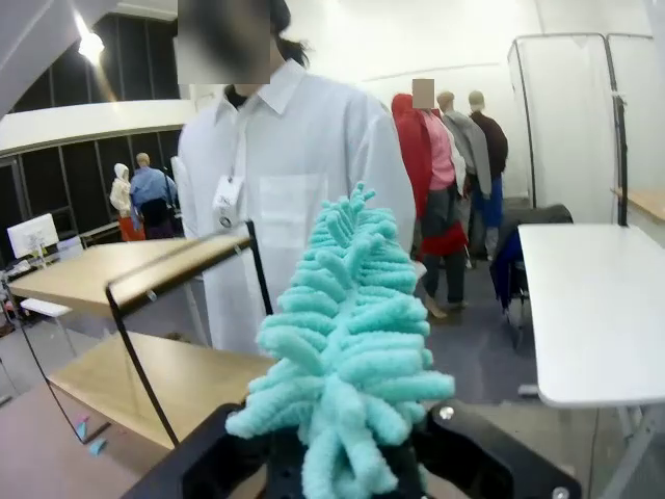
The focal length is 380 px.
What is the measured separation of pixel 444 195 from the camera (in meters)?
2.28

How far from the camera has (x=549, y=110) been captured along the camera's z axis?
3.01 meters

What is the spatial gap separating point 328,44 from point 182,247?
6.05 meters

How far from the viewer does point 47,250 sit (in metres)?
4.11

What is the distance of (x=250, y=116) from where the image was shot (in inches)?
25.90

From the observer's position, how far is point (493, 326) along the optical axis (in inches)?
90.54

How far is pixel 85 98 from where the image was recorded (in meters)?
4.76

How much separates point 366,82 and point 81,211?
504.5cm

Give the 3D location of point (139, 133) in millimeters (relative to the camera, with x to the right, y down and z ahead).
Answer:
(-3363, -2203, 5683)

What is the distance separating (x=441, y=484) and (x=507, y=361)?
1754 mm

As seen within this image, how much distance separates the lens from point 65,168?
4787 millimetres

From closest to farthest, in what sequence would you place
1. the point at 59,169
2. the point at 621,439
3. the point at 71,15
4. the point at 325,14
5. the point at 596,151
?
the point at 621,439 → the point at 71,15 → the point at 596,151 → the point at 59,169 → the point at 325,14

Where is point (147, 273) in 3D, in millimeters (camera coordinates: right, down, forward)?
(-186, 14, 344)

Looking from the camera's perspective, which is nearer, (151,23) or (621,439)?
(621,439)

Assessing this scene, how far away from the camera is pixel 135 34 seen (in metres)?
5.23

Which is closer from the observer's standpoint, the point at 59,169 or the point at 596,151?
the point at 596,151

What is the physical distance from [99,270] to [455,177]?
2.23 meters
